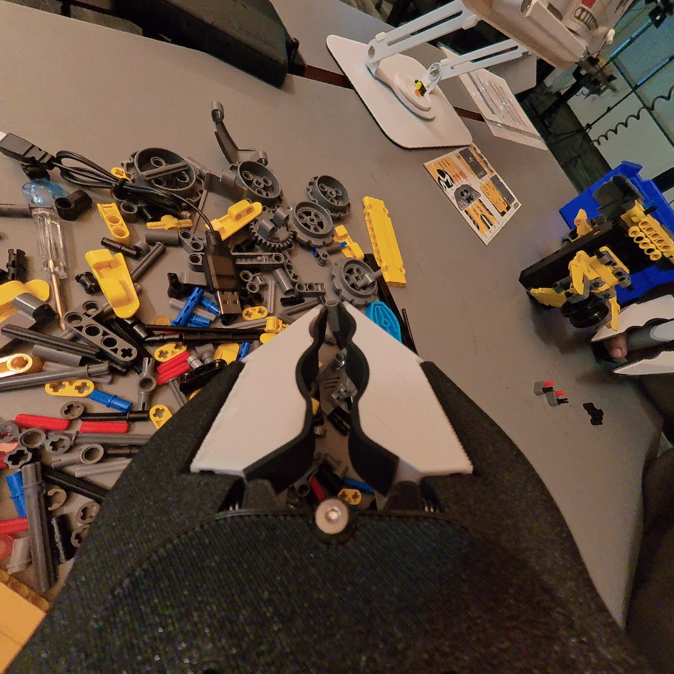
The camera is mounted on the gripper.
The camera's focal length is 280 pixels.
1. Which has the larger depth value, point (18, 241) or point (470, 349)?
Point (470, 349).
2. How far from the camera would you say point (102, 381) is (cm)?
12.5 centimeters.
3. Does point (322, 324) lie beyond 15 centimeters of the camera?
Nope.
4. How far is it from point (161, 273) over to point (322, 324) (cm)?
10.1 centimeters.
